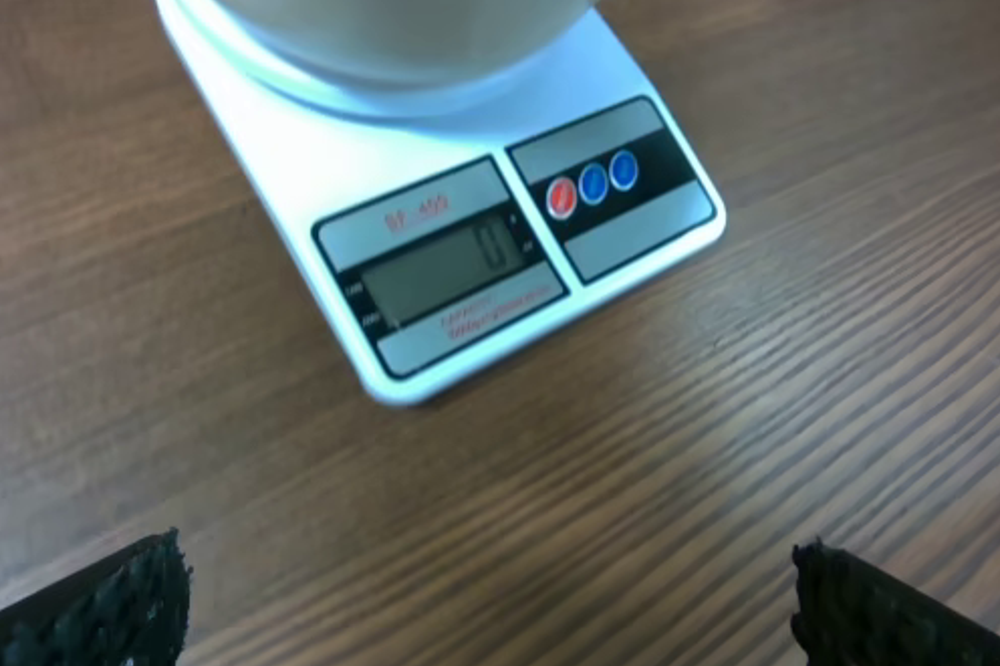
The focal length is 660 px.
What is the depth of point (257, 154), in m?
0.203
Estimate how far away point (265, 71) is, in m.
0.201
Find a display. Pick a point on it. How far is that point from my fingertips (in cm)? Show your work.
Where the fingertips would meet: at (498, 578), depth ≈ 9.5 cm
Display: at (470, 255), depth ≈ 21.4 cm
Forward = object depth - fingertip depth = 21.4 - 9.5 = 11.9 cm
Right of the fingertips ≈ -1.0 cm
Down from the fingertips ≈ -6.3 cm
Distance = √(forward² + right² + down²) = √(11.9² + (-1.0)² + (-6.3)²) = 13.5 cm
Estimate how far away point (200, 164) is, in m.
0.222
